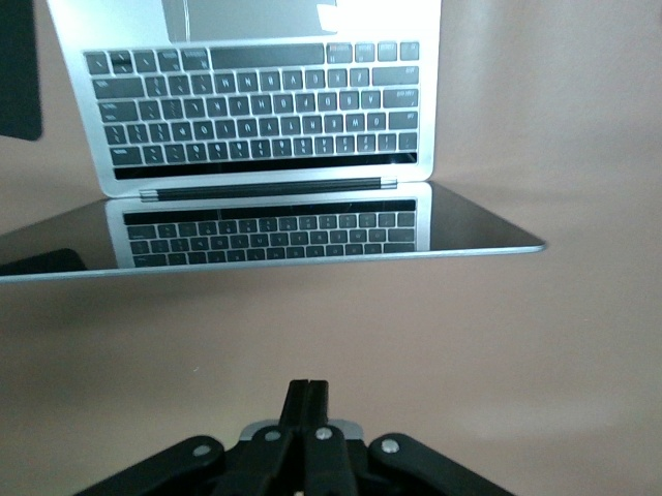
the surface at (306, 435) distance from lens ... 11.6 centimetres.
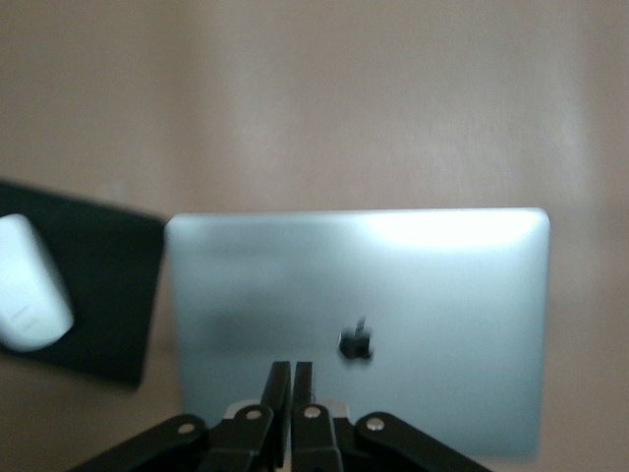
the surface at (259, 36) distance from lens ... 29.5 centimetres.
